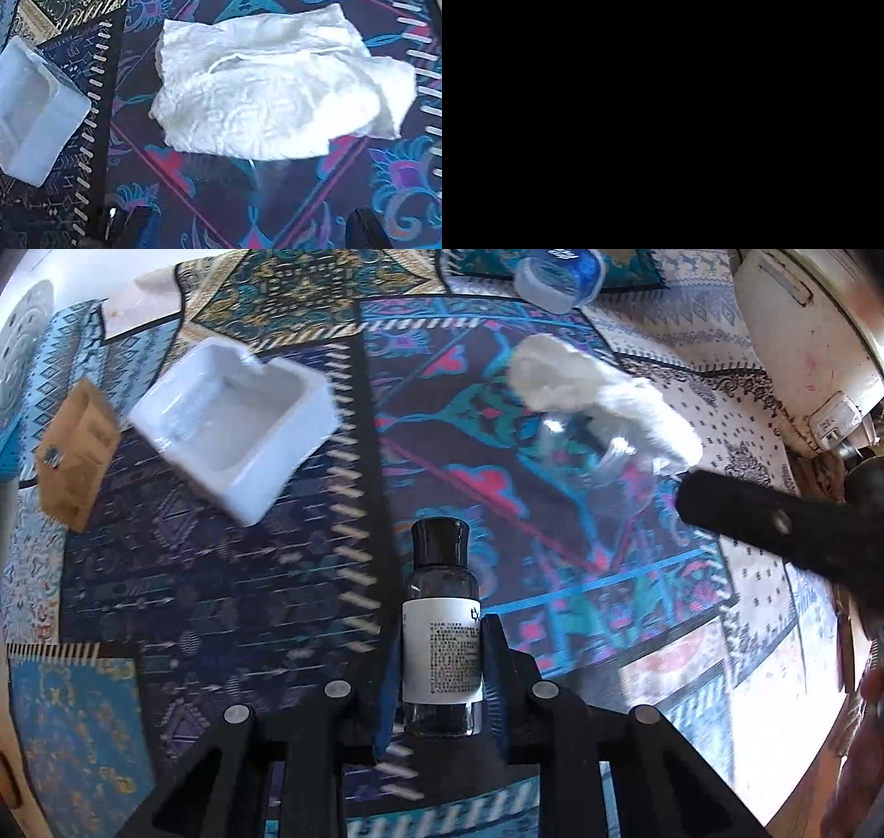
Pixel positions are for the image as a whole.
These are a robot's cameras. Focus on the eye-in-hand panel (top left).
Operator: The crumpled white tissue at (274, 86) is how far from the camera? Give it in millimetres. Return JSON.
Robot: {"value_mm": 133}
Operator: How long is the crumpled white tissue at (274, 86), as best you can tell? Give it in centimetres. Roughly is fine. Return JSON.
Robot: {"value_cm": 10}
